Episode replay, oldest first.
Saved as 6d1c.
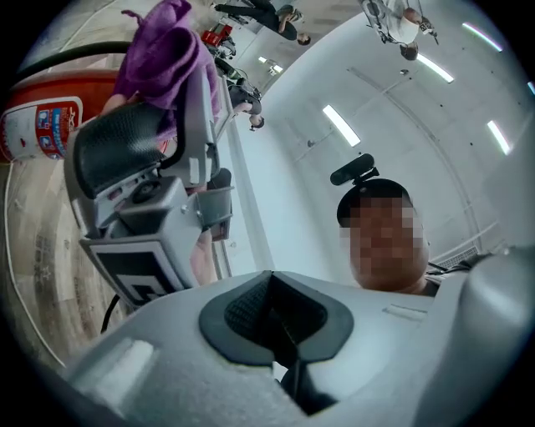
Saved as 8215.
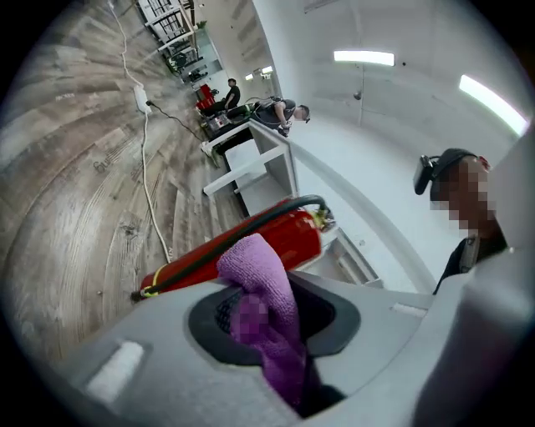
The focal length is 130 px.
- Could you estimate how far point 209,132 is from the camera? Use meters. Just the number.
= 2.29
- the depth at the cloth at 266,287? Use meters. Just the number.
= 0.08
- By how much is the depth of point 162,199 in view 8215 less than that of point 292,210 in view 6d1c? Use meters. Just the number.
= 1.68
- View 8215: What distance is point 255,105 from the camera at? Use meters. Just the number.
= 1.44
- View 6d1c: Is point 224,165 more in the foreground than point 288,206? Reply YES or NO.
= YES
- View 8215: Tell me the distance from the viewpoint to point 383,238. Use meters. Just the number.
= 1.07
